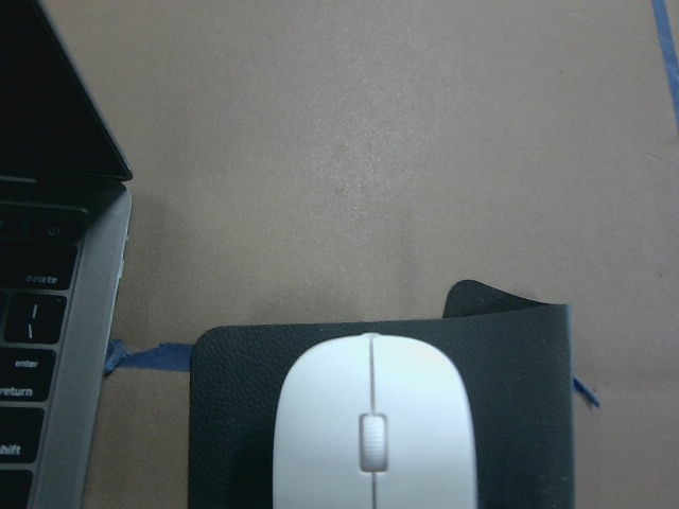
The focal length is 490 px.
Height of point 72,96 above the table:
7.0 centimetres.
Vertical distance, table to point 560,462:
1.8 centimetres.
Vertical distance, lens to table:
19.2 centimetres.
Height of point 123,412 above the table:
0.0 centimetres.
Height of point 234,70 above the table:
0.0 centimetres.
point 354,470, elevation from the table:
6.1 centimetres.
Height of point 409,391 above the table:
6.4 centimetres.
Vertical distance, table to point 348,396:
6.2 centimetres.
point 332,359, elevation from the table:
6.1 centimetres.
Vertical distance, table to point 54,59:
8.7 centimetres.
